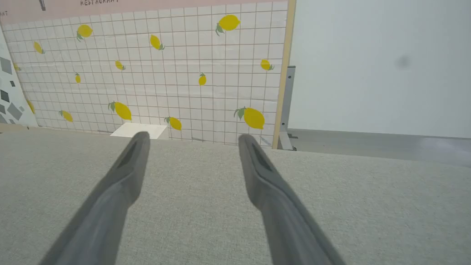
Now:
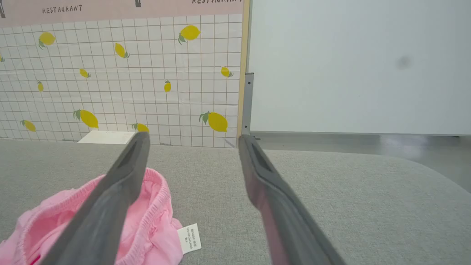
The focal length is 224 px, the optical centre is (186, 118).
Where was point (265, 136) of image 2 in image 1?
[305, 134]
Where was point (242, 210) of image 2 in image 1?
hidden
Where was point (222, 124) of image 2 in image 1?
[259, 120]
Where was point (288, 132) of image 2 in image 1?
[332, 131]
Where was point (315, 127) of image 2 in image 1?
[363, 128]
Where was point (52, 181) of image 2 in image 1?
[91, 176]
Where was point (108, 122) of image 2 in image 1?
[141, 115]
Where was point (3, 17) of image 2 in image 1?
[43, 9]
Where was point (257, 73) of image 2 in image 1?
[298, 67]
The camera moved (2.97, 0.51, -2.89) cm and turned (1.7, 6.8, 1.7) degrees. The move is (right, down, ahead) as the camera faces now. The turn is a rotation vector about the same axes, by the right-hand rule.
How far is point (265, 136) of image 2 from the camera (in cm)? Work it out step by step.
In image 1: (305, 134)
Lens distortion: small
Corrected for the turn = (305, 134) rotated by (-1.7, -6.8, -1.7) degrees = (274, 137)
Disparity in x = 274 - 265 = 9 px, too small to triangulate
Depth ≈ 109.7 cm
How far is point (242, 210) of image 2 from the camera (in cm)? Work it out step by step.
In image 1: hidden, so can't triangulate
Depth ≈ 27.9 cm
